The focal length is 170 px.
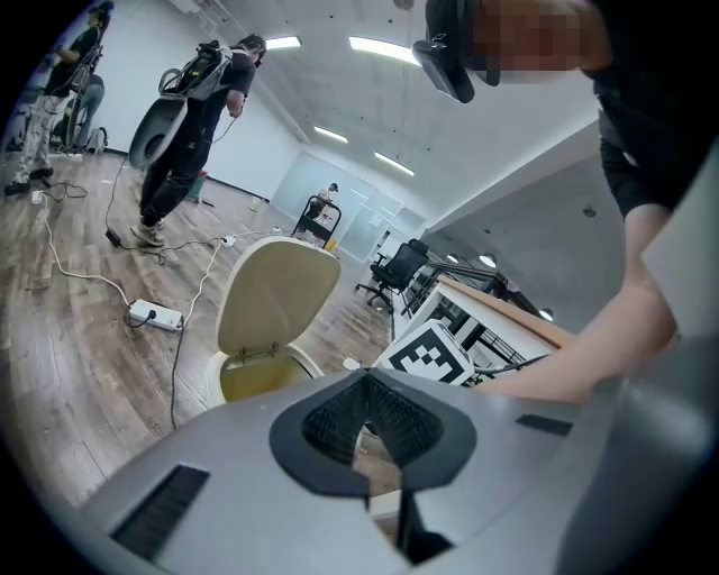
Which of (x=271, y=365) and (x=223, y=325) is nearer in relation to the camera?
(x=223, y=325)

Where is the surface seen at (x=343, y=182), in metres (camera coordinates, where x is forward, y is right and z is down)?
(5.109, -0.611, -3.359)

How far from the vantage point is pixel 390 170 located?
4843 mm

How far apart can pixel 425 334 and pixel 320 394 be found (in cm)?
12.2

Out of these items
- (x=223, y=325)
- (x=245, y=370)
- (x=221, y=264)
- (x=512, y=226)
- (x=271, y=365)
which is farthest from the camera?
(x=512, y=226)

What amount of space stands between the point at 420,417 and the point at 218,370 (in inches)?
12.19

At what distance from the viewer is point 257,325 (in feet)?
0.835

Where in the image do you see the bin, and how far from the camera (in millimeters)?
[264, 372], 314 millimeters

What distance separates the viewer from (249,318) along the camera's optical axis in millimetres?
234

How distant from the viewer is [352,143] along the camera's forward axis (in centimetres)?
482.6

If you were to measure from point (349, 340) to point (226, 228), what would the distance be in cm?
189.7

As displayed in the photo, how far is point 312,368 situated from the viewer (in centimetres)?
35.4

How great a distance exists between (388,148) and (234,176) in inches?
187.56

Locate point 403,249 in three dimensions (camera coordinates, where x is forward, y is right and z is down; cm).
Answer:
(263.8, 67.7, -54.1)

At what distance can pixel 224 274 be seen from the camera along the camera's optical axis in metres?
1.018

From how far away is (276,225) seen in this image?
126.17 inches

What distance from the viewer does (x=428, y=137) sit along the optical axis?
3.120 metres

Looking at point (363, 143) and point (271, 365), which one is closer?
point (271, 365)

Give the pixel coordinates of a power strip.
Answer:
(155, 316)
